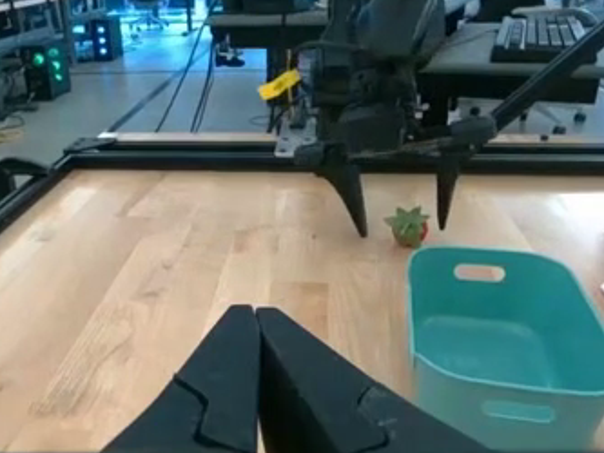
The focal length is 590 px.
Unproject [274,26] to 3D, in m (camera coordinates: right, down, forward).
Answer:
(-0.058, -0.400, 1.183)

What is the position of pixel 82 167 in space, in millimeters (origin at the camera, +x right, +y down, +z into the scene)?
(-305, -82, 782)

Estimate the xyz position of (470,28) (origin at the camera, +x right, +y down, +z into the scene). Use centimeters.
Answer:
(39.1, -47.1, 147.6)

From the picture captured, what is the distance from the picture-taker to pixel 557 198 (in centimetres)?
70.4

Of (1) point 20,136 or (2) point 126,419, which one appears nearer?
(2) point 126,419

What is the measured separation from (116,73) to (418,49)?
5111 mm

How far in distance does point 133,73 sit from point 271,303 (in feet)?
16.471

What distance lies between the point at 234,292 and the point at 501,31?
0.935 metres

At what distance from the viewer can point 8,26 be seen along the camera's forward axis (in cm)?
445.1

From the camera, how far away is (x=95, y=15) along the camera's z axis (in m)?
4.906

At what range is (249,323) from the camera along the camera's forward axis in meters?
0.098

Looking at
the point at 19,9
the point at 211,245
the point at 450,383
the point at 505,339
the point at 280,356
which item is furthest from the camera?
the point at 19,9

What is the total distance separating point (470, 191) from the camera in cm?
72.0

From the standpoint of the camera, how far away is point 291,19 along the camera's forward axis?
3.881 feet

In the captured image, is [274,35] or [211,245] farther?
[274,35]

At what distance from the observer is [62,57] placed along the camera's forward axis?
4760mm

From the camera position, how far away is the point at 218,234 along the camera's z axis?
0.601 meters

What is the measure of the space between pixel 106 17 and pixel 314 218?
5.020 meters

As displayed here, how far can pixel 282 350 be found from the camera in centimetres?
8.7

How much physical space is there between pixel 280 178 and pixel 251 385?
683 millimetres

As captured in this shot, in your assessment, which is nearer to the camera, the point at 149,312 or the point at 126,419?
the point at 126,419

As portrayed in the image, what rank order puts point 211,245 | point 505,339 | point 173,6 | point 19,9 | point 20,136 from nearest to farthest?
point 505,339 < point 211,245 < point 20,136 < point 19,9 < point 173,6

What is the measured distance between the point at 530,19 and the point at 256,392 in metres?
1.480
